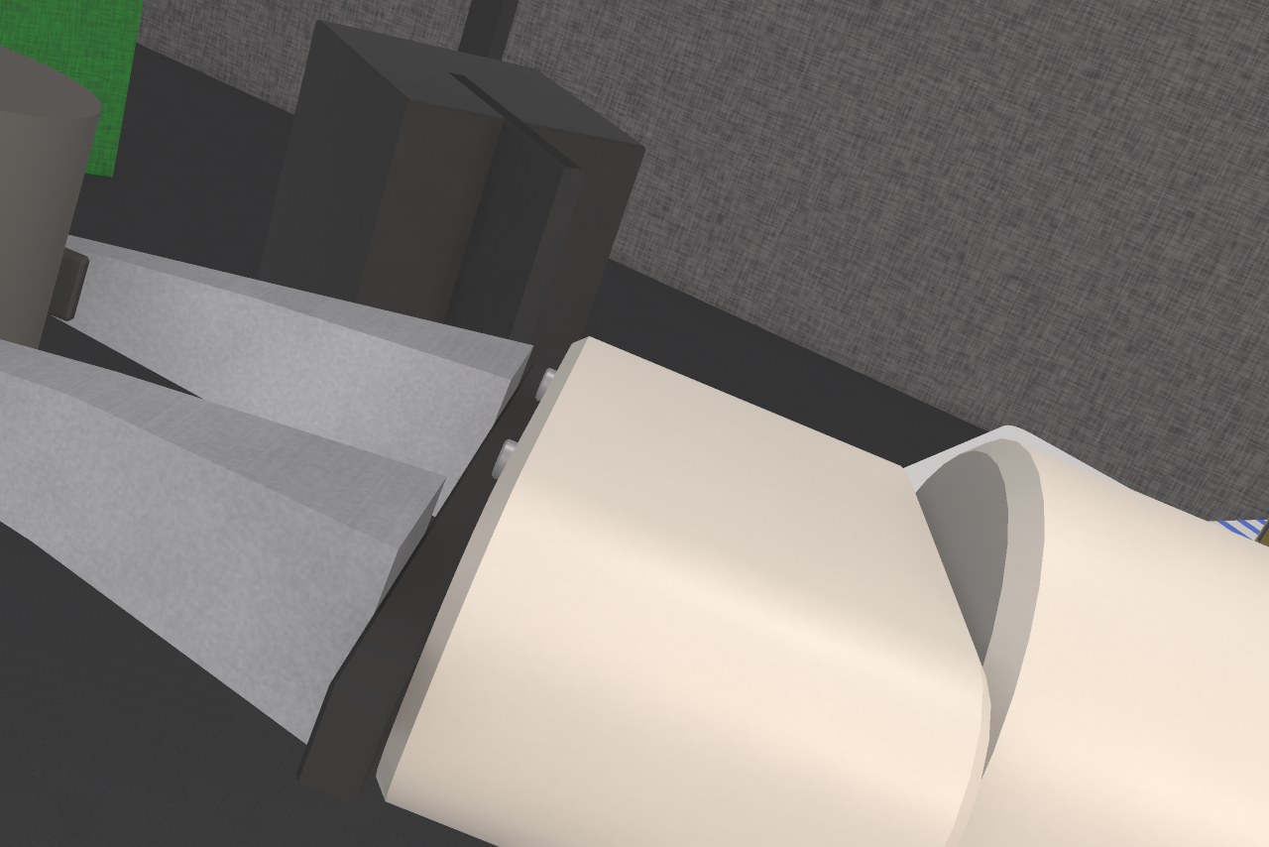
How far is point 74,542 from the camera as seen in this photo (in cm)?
14.0

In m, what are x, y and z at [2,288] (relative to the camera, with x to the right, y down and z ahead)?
(-0.079, -0.017, 0.161)

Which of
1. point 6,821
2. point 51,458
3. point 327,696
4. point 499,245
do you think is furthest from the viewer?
point 499,245

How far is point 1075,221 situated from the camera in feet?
9.790

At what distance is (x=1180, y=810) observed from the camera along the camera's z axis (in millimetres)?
139

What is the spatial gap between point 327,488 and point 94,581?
0.096 ft

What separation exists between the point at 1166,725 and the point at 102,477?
11.8 centimetres

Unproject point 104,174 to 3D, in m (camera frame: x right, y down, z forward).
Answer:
(-1.129, -0.531, 2.729)

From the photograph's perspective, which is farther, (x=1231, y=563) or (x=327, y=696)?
(x=1231, y=563)

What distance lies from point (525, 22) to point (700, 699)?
3.368 meters

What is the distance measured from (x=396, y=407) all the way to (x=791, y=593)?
7.9cm

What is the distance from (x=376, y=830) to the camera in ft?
4.460

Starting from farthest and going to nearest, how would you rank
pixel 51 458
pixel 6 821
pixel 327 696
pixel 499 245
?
pixel 499 245 → pixel 6 821 → pixel 51 458 → pixel 327 696

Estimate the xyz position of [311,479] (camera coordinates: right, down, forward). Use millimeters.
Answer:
(-34, 6, 136)

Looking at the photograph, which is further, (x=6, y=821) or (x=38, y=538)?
(x=6, y=821)

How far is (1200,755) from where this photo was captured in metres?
0.140

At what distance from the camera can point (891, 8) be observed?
2.991 meters

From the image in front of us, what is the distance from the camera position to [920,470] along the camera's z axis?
533 millimetres

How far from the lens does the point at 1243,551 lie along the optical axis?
16.1cm

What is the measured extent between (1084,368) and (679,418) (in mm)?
3089

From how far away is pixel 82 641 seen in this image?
4.806ft

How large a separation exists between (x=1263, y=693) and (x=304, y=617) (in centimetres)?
10.6
